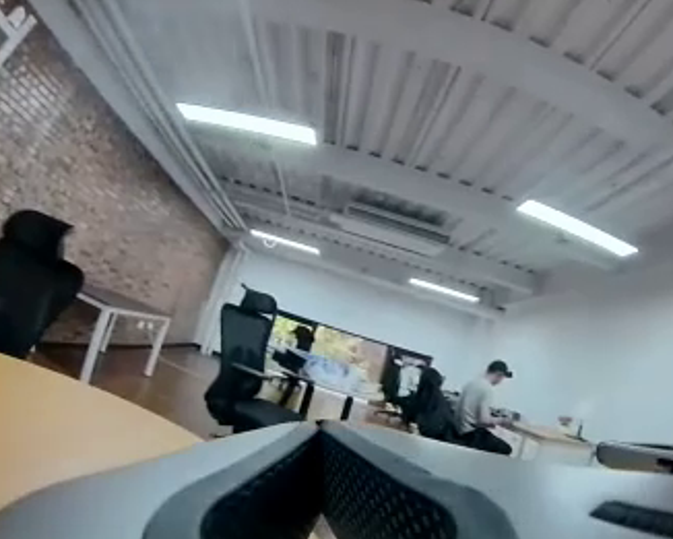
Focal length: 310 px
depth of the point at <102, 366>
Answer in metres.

2.46 m

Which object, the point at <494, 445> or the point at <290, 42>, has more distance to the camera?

the point at <494, 445>

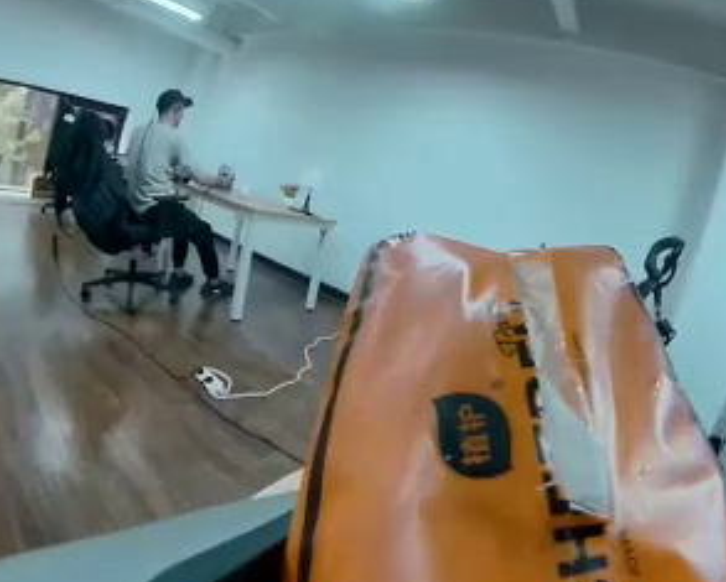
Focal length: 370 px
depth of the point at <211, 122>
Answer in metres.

4.46 m

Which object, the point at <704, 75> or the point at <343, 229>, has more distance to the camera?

the point at <343, 229>

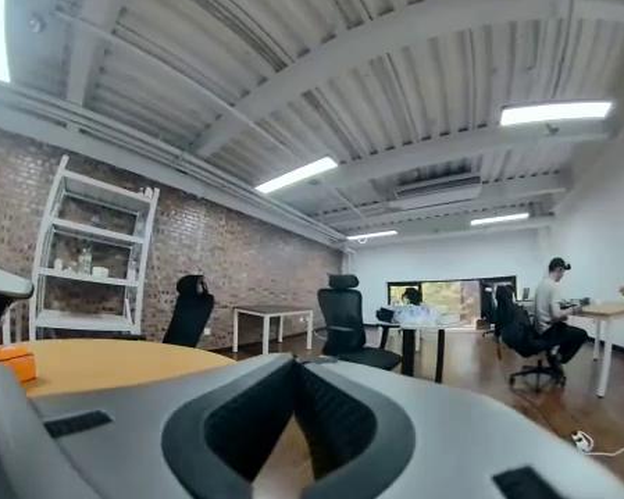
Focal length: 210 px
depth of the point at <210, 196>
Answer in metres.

2.77 m

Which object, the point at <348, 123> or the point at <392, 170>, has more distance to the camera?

the point at <392, 170>

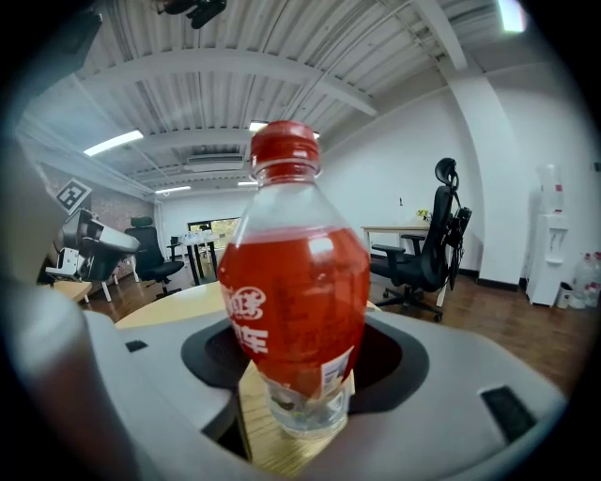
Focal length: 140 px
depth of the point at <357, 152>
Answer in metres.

2.38 m

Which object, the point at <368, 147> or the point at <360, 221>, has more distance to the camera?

the point at <360, 221>

